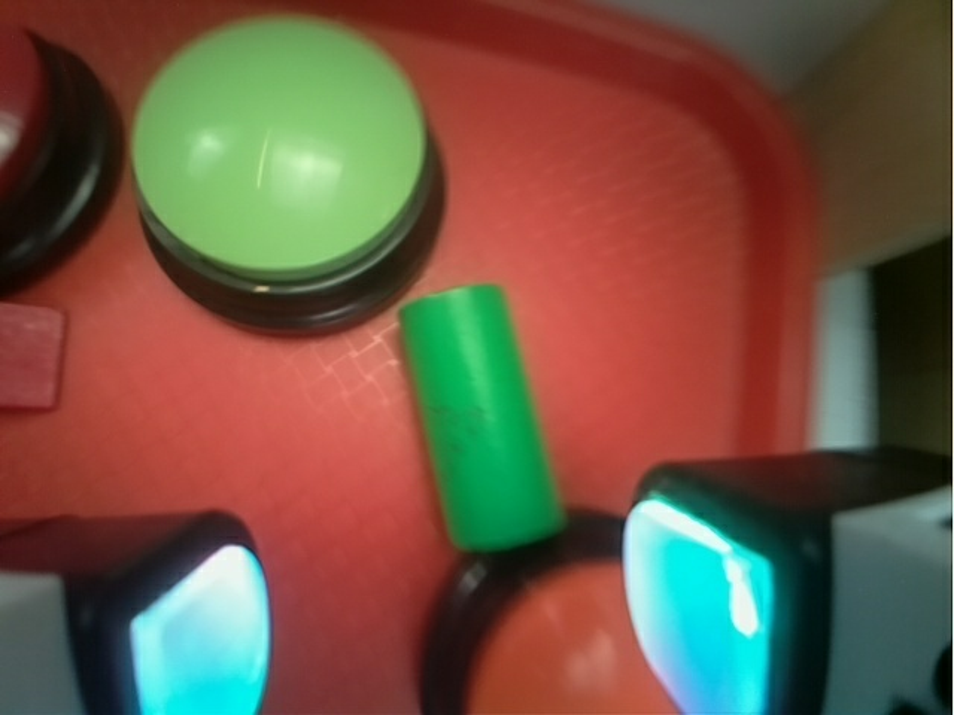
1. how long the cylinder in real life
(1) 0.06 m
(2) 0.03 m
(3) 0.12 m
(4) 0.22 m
(1)
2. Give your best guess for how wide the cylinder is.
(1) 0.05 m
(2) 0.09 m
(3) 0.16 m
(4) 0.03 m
(4)
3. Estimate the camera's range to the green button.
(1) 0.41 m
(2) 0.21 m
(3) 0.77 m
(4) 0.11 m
(4)
